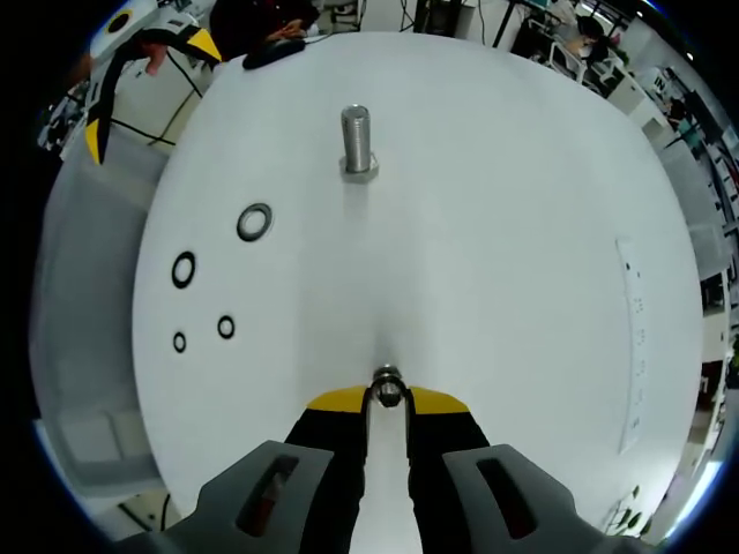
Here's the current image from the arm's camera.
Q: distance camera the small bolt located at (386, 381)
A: 12.8 cm
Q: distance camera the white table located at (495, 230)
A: 18.6 cm
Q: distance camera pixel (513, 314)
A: 17.1 cm
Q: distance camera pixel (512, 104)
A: 23.2 cm
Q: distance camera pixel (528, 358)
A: 16.3 cm
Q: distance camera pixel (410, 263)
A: 17.7 cm
